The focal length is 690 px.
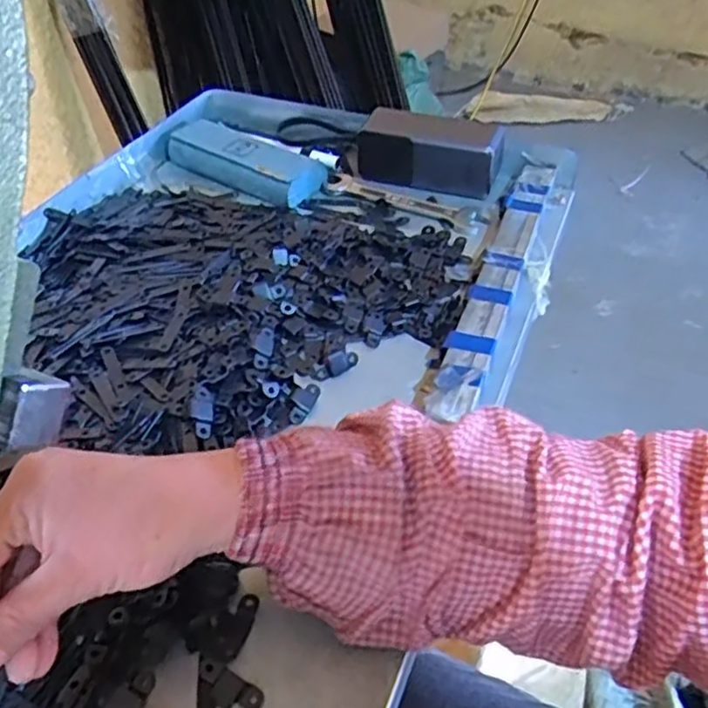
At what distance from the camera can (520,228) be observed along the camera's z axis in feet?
1.859

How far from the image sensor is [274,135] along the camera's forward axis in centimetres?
68.7

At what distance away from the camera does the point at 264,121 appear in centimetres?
72.9

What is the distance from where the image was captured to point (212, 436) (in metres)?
0.427

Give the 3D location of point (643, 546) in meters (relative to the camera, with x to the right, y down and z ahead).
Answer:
(0.133, 0.088, 0.318)

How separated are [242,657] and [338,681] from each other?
0.162 feet

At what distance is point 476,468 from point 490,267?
237mm

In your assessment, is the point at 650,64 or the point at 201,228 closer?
the point at 201,228

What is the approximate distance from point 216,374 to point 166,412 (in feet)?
0.141

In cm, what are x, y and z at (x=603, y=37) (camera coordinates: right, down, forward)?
(86.2, -109.4, 238.2)

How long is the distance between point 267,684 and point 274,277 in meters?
0.302

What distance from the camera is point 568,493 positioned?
0.323m

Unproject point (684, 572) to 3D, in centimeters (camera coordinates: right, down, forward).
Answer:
(14.7, 9.7, 30.7)

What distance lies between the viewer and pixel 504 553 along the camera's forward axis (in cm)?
32.2

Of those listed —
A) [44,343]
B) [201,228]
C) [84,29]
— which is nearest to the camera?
[44,343]

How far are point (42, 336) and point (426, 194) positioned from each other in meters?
0.354

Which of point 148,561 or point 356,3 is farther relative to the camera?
point 356,3

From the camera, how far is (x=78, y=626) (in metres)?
0.338

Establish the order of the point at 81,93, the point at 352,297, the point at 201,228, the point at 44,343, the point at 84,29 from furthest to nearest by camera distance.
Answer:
the point at 81,93 → the point at 84,29 → the point at 201,228 → the point at 352,297 → the point at 44,343

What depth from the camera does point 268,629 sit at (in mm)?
352

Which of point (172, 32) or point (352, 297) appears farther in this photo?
point (172, 32)

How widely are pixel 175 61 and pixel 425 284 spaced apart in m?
1.373

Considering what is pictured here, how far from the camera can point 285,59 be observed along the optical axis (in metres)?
1.542
